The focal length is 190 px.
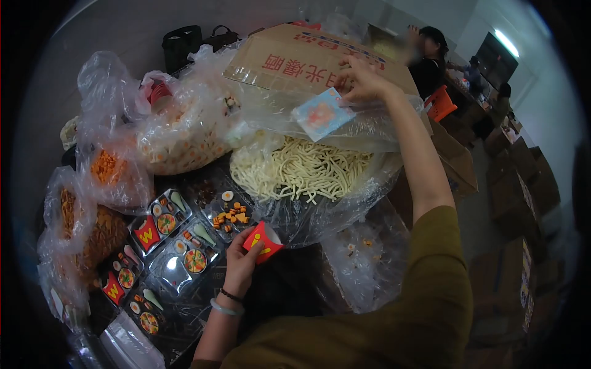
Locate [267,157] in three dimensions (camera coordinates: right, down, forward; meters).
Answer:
(-0.082, -0.078, 0.483)

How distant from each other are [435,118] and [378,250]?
877 mm

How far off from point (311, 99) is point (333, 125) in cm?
7.8

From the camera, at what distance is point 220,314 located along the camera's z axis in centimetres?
26.8

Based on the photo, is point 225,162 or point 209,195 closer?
point 209,195

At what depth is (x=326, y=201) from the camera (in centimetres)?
53.1

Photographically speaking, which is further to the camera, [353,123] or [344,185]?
[344,185]

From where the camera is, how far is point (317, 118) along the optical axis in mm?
380

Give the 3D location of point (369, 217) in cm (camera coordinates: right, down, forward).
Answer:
(33.2, 14.3, 84.1)

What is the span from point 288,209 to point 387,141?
294 mm

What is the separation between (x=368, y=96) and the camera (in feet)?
1.035

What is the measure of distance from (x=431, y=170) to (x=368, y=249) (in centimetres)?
59.5

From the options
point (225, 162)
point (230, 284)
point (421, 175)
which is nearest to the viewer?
point (421, 175)

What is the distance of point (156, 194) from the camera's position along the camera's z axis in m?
0.432

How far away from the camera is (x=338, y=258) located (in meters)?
0.654

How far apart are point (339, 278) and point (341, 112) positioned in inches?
20.48

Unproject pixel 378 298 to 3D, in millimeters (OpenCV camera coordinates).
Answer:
(302, 424, 586)

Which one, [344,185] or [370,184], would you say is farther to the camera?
[344,185]

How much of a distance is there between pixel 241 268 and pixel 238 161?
0.988ft

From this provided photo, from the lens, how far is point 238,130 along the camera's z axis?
46.5 centimetres

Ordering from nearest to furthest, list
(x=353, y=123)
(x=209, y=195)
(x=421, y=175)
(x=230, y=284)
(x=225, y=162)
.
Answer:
1. (x=421, y=175)
2. (x=230, y=284)
3. (x=353, y=123)
4. (x=209, y=195)
5. (x=225, y=162)

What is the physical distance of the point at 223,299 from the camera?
0.283m

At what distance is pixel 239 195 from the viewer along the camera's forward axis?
1.599ft
